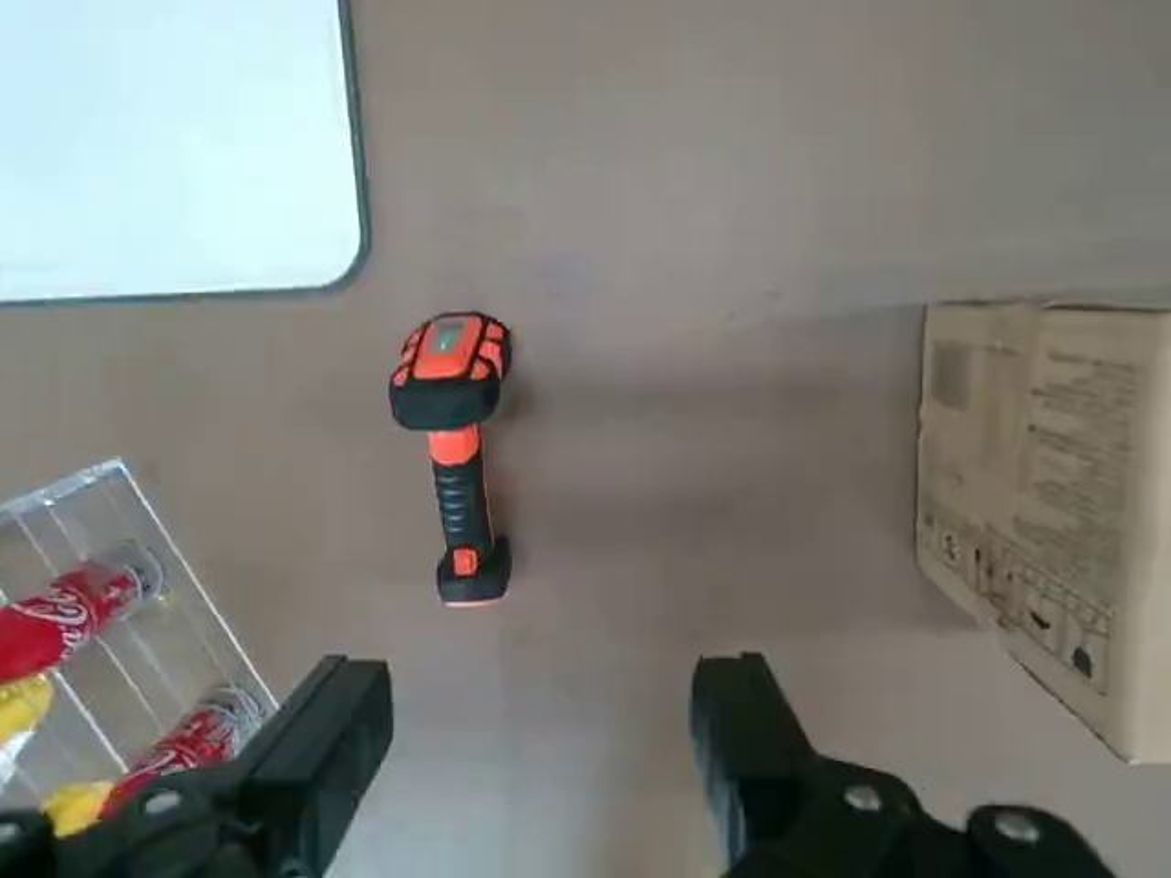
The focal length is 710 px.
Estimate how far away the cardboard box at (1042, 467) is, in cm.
37.1
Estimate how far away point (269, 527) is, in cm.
55.5
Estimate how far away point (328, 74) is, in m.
0.48
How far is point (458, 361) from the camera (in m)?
0.45
